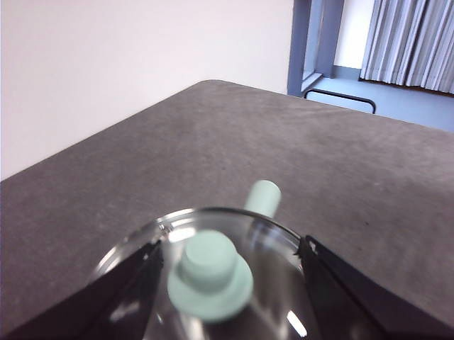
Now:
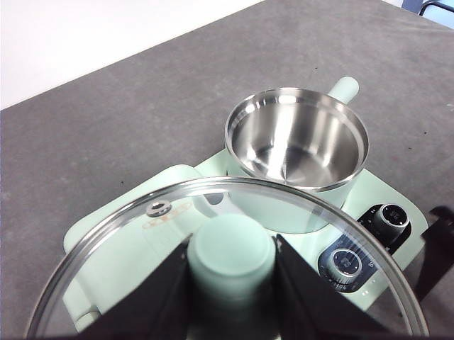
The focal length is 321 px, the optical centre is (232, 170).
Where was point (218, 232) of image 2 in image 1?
moved
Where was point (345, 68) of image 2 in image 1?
[256, 163]
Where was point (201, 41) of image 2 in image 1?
[76, 160]
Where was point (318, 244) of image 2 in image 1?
out of view
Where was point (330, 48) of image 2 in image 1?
[233, 144]
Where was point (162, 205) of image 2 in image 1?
moved
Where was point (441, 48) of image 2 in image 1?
[342, 126]
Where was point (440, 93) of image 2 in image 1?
[361, 172]
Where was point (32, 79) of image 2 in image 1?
out of view
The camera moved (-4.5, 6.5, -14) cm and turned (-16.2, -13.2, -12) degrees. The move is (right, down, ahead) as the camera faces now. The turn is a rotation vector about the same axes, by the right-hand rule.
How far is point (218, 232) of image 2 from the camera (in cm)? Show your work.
Same point in image 1: it moved, so can't triangulate
Depth by eye ≈ 11.1 cm
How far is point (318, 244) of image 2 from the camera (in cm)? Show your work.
Same point in image 1: out of view, so can't triangulate
Depth by eye ≈ 34.9 cm
